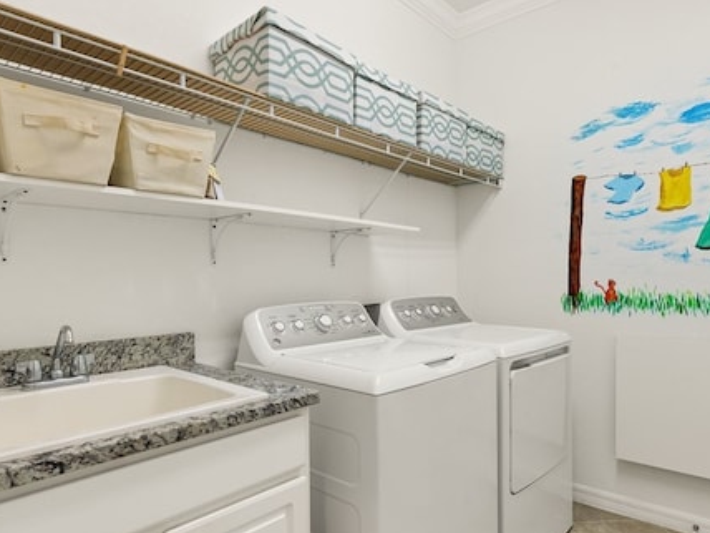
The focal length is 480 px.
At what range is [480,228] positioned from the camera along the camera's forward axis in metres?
3.01

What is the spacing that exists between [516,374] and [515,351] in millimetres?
88

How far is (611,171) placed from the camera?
2501 millimetres

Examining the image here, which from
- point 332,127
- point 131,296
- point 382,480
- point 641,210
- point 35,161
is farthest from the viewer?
point 641,210

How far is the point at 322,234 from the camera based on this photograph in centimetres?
226

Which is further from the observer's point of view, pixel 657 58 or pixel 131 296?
pixel 657 58

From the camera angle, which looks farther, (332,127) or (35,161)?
(332,127)

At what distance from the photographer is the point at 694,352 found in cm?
220

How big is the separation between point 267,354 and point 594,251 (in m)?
1.83

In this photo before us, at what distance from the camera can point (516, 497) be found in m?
1.82

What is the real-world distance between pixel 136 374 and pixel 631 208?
92.3 inches

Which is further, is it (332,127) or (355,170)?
(355,170)

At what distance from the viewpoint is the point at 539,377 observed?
6.45 ft

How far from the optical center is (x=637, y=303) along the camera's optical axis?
239 centimetres

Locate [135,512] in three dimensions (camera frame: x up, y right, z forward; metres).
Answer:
(-0.47, -0.42, 0.92)

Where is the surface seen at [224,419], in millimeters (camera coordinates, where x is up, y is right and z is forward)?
(-330, -280, 1033)

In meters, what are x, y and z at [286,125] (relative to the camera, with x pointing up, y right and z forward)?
(0.52, -0.25, 1.83)

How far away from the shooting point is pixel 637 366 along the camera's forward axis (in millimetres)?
2338

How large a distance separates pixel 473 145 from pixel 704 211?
112cm

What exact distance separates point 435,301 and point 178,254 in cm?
134

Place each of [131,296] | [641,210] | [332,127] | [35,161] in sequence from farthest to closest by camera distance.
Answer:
[641,210]
[332,127]
[131,296]
[35,161]

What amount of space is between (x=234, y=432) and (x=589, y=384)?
2125mm

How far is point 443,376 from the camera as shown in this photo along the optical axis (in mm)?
1504
